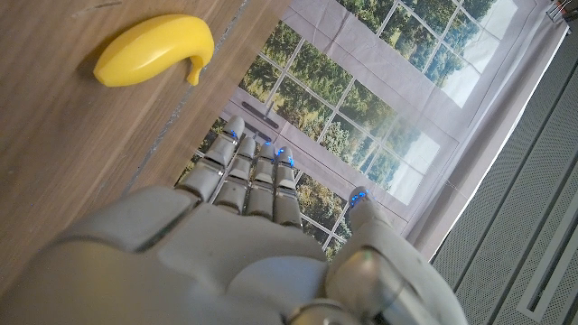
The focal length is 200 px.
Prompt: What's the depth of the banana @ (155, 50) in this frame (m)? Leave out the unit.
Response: 0.175

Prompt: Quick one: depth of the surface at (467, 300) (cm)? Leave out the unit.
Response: 114.0

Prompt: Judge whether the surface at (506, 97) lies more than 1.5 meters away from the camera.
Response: no

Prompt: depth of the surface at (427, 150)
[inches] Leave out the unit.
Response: 28.6

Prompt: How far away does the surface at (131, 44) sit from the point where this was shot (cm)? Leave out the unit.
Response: 16.1

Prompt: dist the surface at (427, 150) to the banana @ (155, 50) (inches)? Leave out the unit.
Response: 32.3

